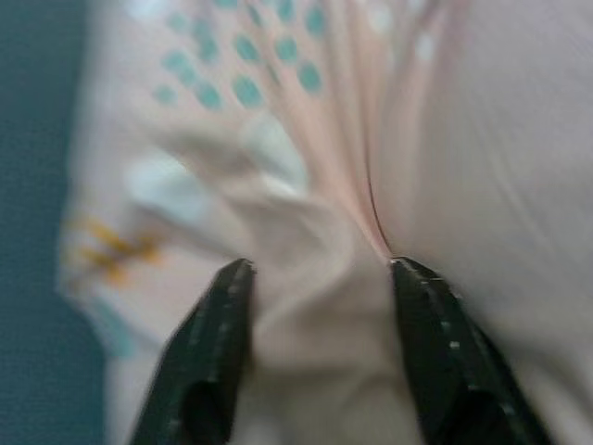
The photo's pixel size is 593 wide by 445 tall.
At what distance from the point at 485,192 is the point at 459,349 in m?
0.04

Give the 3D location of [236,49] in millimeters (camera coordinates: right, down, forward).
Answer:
(-19, -53, 116)

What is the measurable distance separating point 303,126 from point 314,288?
0.04 meters

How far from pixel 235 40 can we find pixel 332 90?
0.04 m

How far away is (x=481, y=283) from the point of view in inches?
3.45

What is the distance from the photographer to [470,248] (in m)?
0.09

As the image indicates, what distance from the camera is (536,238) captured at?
0.255 ft

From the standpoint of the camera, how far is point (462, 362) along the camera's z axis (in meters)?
0.07

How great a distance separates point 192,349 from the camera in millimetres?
74

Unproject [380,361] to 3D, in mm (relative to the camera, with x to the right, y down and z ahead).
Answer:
(21, 35, 95)

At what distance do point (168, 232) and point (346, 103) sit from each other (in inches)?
2.51

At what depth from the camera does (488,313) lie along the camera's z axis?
86mm

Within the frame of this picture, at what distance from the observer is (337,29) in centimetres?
11.6

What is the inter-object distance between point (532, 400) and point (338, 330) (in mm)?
44

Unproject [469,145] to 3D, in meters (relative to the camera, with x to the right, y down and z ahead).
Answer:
(0.039, -0.017, 0.086)

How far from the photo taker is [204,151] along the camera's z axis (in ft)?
0.35

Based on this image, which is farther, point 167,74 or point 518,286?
point 167,74

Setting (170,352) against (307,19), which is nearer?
(170,352)

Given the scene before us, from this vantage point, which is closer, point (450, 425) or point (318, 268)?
point (450, 425)

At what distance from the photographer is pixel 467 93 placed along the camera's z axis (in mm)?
87
